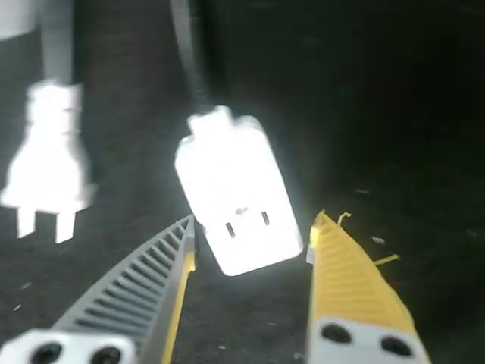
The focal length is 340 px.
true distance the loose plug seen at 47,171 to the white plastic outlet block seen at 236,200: 6.6 cm
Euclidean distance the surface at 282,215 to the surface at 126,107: 6.4 cm
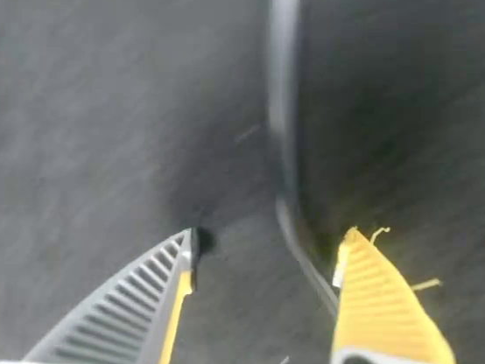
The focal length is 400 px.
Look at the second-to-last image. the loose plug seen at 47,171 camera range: 12.0 cm
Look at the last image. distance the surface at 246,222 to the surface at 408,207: 4.9 cm
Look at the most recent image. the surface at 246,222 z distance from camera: 12.6 cm
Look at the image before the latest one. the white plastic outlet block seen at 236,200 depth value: 11.5 cm
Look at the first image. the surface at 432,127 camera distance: 12.3 cm
